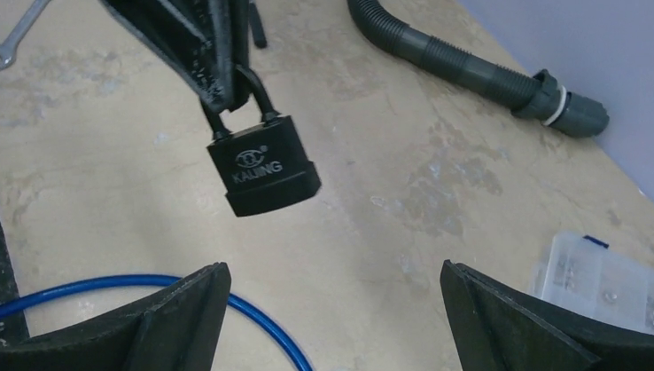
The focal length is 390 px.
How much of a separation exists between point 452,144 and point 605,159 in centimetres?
22.3

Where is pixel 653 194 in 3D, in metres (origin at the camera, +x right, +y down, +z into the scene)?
(0.434, 0.012, 0.490)

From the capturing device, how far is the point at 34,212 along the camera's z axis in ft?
1.390

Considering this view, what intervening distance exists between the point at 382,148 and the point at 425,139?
6.3 centimetres

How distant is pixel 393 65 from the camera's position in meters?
0.565

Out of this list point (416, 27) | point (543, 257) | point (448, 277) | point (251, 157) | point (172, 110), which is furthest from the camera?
point (416, 27)

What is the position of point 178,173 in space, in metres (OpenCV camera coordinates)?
(-0.174, -0.014, 0.457)

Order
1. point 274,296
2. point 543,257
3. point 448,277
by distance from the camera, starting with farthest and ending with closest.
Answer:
point 543,257, point 274,296, point 448,277

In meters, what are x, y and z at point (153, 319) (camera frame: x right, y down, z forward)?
(-0.040, 0.031, 0.091)

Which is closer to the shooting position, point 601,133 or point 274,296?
point 274,296

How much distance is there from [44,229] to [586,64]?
2.266 feet

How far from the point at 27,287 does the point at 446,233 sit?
1.456 ft

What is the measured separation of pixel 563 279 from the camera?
1.283ft

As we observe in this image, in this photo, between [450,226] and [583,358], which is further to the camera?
[450,226]

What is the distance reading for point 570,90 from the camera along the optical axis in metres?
0.539

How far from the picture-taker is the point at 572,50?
1.685 feet

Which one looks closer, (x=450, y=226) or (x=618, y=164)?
(x=450, y=226)

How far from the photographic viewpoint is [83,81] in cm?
50.8

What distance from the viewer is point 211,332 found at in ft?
0.414

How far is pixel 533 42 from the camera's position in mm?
560

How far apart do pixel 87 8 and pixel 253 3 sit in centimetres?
24.0

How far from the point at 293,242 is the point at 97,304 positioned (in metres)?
0.203

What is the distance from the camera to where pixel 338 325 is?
1.289ft
